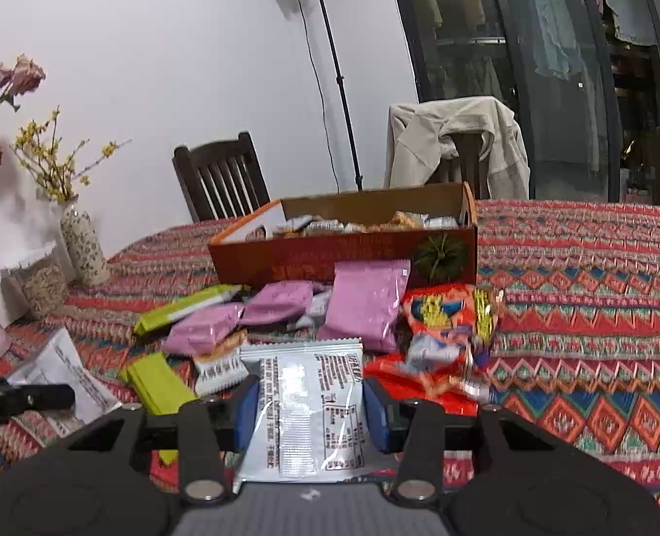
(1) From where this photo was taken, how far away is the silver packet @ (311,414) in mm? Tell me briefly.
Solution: That's 121 millimeters.
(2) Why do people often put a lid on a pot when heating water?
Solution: A lid keeps heat in, so the water boils faster.
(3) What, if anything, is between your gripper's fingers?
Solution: A silver packet with printed text on it is between my fingers.
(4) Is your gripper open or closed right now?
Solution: Partly closed, around a packet
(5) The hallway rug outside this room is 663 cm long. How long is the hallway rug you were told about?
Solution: 663 cm
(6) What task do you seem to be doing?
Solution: I seem to be sorting or moving small packets between the tabletop and a box.
